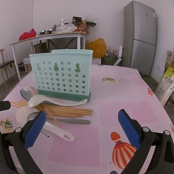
<question>camera to the mint-green utensil holder @ [61, 76] distance pls
(1) 0.8 feet
(2) 1.5 feet</question>
<answer>1</answer>
<question>distance camera the grey fridge @ [140, 37]
(1) 9.4 feet
(2) 4.3 feet</question>
<answer>2</answer>
<question>I want the one farther from the camera, the point at [21, 70] or the cluttered white side table @ [56, 36].
(1) the point at [21, 70]
(2) the cluttered white side table @ [56, 36]</question>
<answer>1</answer>
<question>Does the camera see the point at [84, 161] at a greater distance than the point at [132, 43]?
(1) Yes
(2) No</question>
<answer>2</answer>
<question>how much further is the point at [57, 20] than the point at [17, 71] from the cam
(1) 1.7 feet
(2) 3.4 feet</question>
<answer>1</answer>
